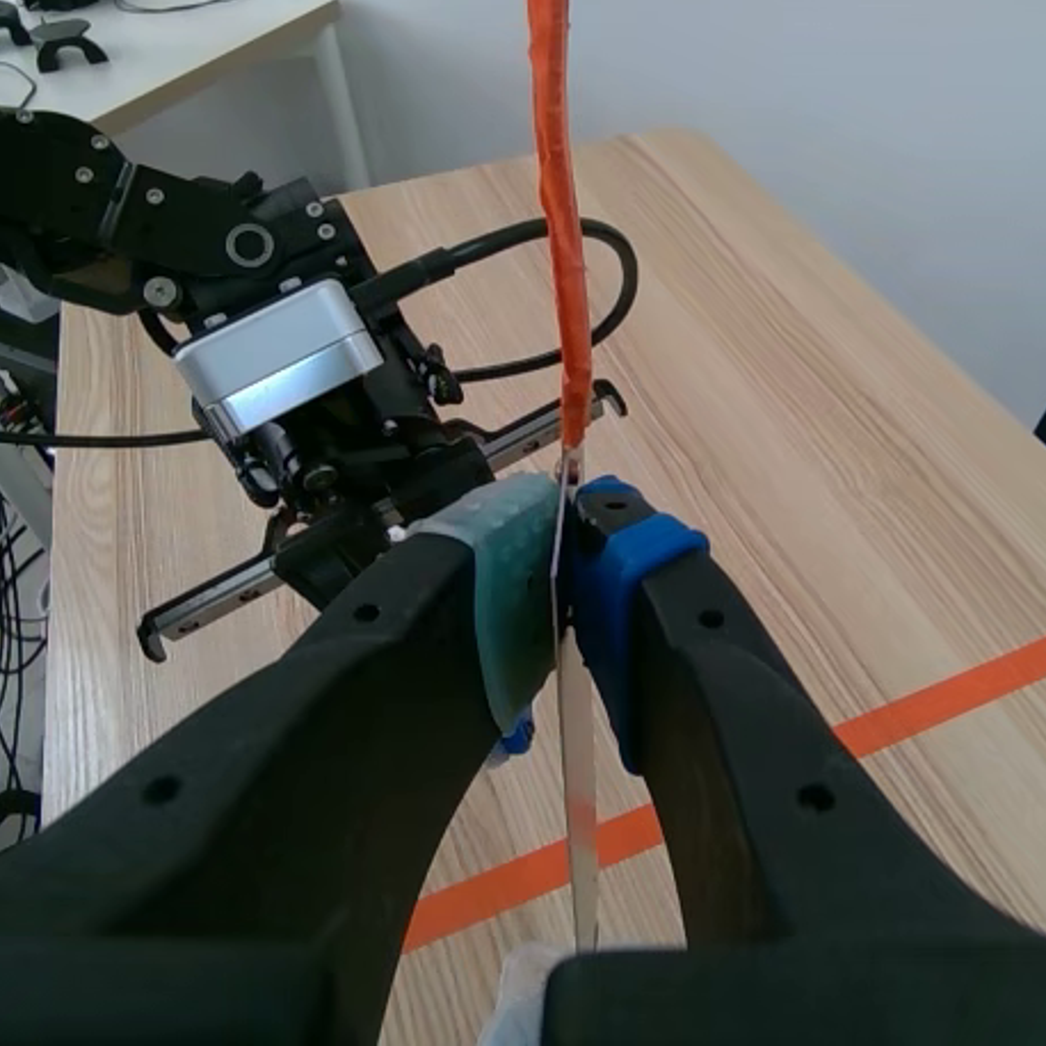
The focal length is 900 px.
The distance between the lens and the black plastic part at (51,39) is 102.6 cm.
